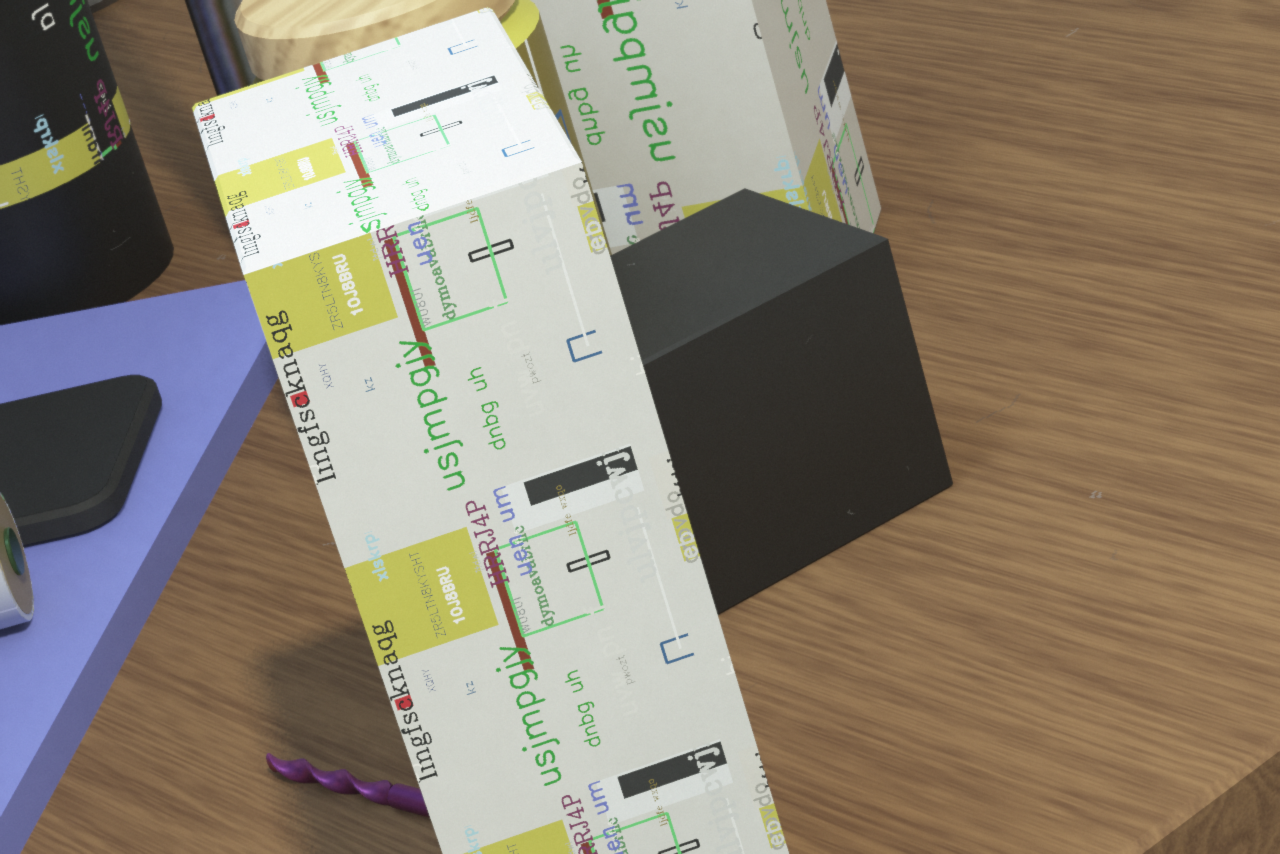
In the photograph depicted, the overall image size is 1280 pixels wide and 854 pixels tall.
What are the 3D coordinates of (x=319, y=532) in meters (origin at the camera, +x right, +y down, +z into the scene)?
(-0.076, 0.025, 0.937)

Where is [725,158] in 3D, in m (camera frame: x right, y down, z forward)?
(0.020, -0.064, 0.941)

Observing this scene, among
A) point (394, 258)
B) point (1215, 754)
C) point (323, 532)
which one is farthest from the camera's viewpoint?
point (323, 532)

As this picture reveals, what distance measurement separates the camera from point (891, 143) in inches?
41.71

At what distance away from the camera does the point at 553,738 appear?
658 mm

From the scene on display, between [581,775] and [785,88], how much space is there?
314 millimetres

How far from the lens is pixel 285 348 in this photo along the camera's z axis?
2.043 feet

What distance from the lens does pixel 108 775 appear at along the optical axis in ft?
2.806

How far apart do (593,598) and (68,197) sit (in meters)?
0.475

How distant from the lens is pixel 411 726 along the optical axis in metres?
0.652

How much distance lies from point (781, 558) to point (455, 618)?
0.212 m

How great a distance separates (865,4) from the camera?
1.163 m

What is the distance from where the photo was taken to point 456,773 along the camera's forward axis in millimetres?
657

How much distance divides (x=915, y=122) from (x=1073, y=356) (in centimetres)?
17.2

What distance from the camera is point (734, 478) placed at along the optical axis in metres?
0.838

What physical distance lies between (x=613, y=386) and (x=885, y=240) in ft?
0.713

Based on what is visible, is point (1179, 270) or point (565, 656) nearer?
point (565, 656)

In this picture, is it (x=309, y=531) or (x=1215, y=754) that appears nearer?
(x=1215, y=754)

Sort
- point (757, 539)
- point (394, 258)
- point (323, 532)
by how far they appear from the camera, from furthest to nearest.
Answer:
point (323, 532)
point (757, 539)
point (394, 258)

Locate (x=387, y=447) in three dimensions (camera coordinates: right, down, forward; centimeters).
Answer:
(-4.1, 0.3, 63.3)

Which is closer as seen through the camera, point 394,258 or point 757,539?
point 394,258

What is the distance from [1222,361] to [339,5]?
0.215m

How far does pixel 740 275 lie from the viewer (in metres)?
0.845
